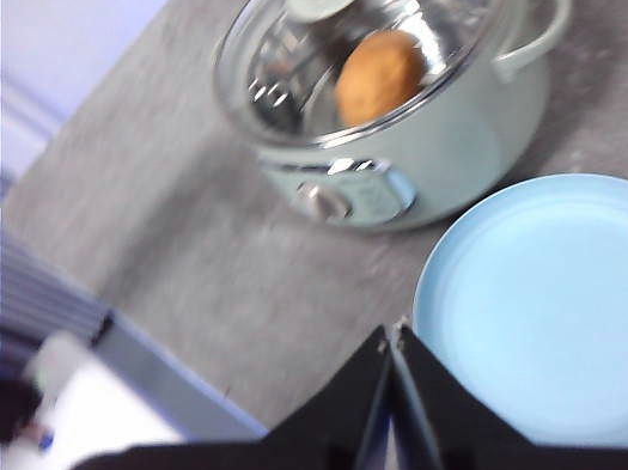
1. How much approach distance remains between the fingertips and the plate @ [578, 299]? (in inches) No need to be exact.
8
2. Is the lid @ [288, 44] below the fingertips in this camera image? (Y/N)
N
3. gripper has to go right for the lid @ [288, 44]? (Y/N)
N
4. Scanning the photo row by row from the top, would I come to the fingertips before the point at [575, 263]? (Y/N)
N
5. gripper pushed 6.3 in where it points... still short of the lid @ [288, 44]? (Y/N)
Y
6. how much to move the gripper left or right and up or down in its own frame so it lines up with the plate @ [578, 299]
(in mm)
128 to the right / 103 down
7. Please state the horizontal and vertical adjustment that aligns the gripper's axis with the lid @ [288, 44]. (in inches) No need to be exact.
4 to the left / 2 up
